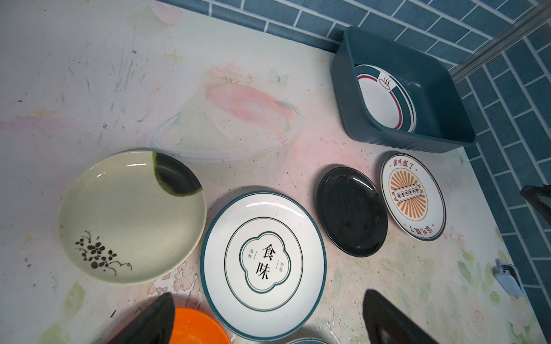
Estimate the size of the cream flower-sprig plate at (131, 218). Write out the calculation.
Actual span ≈ 15.1 cm
Opposite edges: (96, 163), (168, 271)
Span in pixels = sqrt((168 - 96)^2 + (271 - 163)^2) = 130 px
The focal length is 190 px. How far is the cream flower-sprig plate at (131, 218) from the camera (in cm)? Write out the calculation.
Distance from the camera = focal length * actual span / span in pixels = 190 * 15.1 / 130 = 22.1 cm
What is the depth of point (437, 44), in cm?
54.1
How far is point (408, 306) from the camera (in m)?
0.34
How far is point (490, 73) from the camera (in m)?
0.57
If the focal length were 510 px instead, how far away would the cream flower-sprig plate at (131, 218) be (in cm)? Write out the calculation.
Distance from the camera = focal length * actual span / span in pixels = 510 * 15.1 / 130 = 59.2 cm
